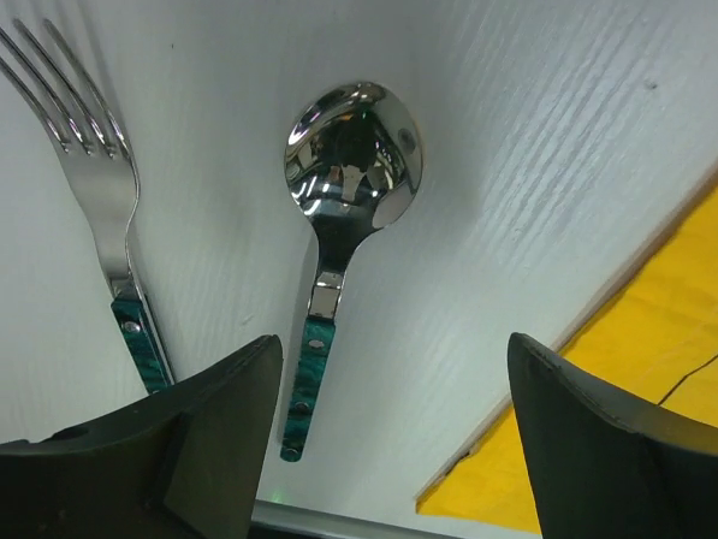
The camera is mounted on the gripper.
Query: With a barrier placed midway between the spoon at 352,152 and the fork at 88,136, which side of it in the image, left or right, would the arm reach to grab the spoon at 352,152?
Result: right
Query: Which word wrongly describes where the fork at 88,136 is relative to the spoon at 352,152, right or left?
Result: right
